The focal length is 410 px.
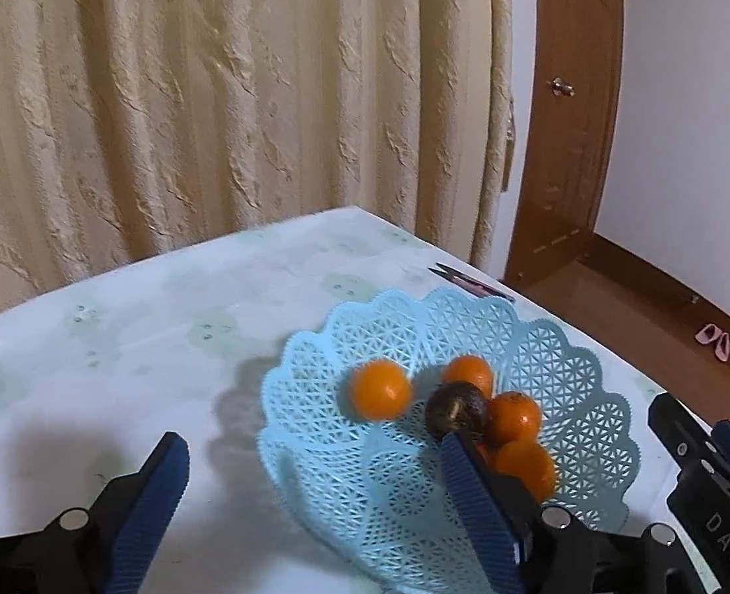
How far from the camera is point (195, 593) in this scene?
5.96 inches

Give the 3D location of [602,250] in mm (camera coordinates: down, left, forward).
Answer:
(-303, -1438, 2140)

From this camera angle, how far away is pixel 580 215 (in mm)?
1939

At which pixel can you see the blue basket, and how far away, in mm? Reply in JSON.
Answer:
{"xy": [569, 355], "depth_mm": 252}

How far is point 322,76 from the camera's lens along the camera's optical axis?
0.67 meters

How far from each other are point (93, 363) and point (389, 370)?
24.7 cm

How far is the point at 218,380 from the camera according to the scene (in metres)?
0.28

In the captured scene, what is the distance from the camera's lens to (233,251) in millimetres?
437

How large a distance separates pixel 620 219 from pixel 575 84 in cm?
94.7

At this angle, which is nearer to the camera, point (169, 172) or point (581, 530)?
point (581, 530)

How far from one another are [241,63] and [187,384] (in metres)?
0.46

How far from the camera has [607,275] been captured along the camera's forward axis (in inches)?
83.13

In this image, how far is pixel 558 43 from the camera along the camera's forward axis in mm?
1197

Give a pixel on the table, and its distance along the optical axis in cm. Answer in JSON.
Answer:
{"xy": [68, 421], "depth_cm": 23.1}

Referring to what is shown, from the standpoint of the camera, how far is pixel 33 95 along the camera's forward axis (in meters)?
0.33

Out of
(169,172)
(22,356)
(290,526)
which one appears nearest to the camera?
(290,526)

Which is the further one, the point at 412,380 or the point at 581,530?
the point at 412,380

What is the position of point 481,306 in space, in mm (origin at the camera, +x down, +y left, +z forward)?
(6, -86, 289)

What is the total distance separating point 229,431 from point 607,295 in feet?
7.18
